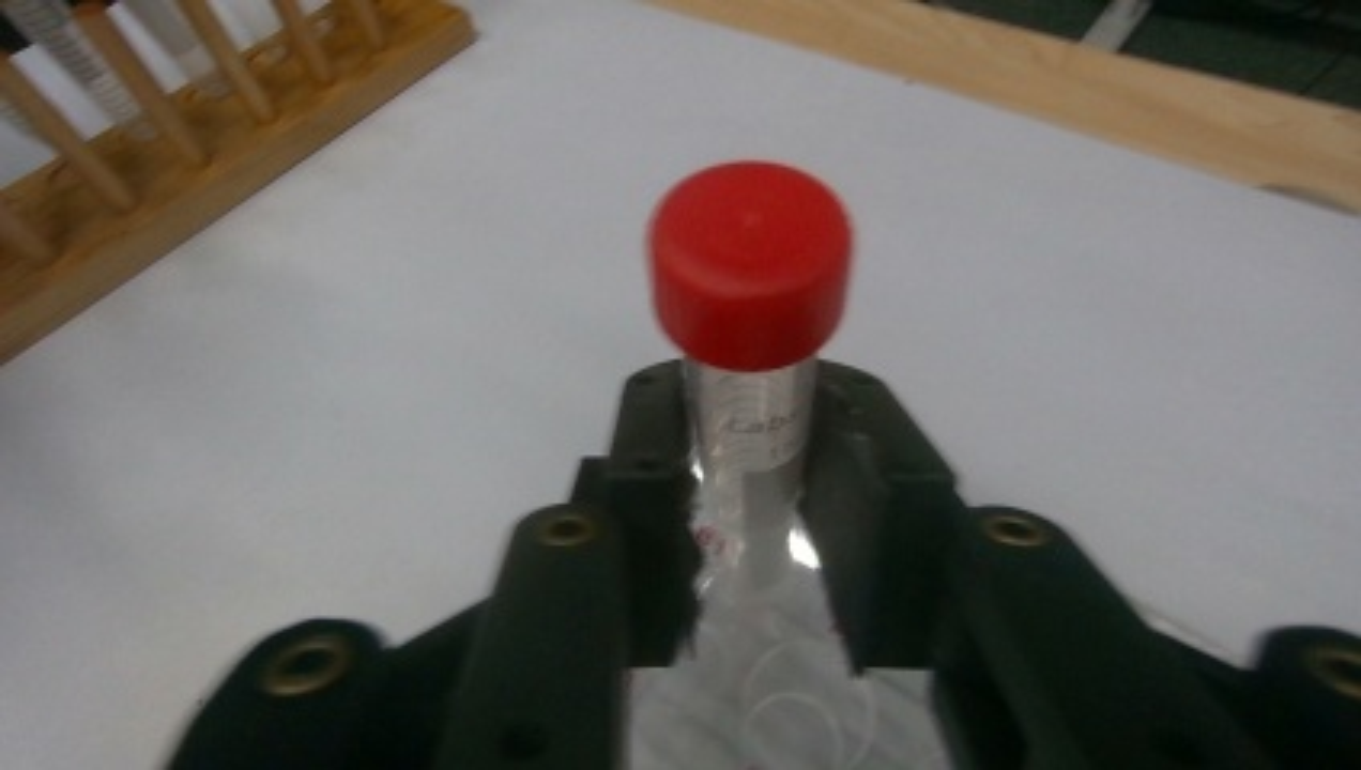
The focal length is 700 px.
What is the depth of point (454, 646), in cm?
6.9
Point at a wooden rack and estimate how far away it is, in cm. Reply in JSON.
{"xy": [126, 197], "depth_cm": 24.9}
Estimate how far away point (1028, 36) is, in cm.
33.5
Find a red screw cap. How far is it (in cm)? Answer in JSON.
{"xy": [749, 245], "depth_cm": 5.6}
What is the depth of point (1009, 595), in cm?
6.2
